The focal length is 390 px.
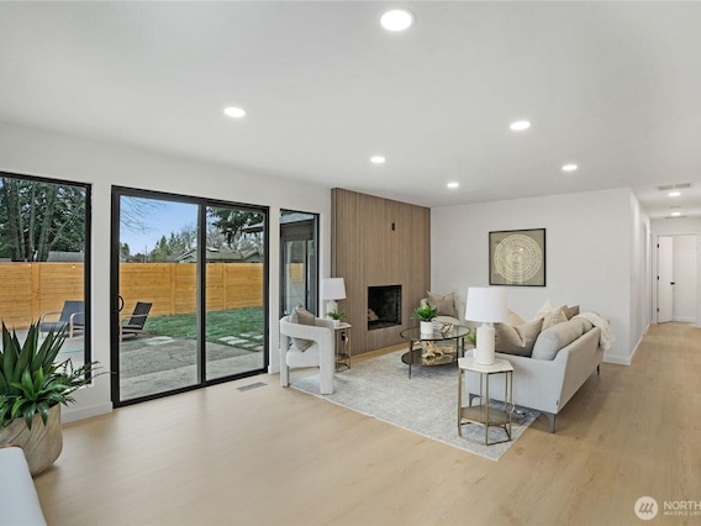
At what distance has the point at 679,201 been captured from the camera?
662cm

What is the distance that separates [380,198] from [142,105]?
4208 mm

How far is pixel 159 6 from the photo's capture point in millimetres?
1728

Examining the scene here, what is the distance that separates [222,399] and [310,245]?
2415 mm

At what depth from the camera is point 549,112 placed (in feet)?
9.47

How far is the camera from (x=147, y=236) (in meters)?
4.09

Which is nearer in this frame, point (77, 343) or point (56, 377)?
point (56, 377)

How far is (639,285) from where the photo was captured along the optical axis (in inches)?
264

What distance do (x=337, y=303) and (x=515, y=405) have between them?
2848mm

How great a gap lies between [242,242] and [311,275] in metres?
1.18

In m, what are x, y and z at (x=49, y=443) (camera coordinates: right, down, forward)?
(-2.07, 1.24, 2.72)

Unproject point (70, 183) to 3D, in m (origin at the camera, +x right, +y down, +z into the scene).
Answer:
(-2.54, -0.72, 3.59)

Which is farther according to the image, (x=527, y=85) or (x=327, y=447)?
(x=327, y=447)

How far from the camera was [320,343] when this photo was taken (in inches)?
166

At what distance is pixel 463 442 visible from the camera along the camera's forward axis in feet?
10.1

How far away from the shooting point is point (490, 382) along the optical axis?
3.58 m

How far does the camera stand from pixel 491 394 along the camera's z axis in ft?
11.8

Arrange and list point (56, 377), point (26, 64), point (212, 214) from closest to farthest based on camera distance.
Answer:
point (26, 64) < point (56, 377) < point (212, 214)

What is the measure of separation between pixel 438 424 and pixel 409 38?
295 centimetres

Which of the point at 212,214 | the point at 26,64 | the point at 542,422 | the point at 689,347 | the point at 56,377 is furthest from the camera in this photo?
the point at 689,347

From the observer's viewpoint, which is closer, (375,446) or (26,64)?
(26,64)

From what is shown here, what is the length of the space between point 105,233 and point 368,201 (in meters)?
3.73

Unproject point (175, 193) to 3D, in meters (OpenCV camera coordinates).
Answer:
(-1.86, -0.74, 4.20)
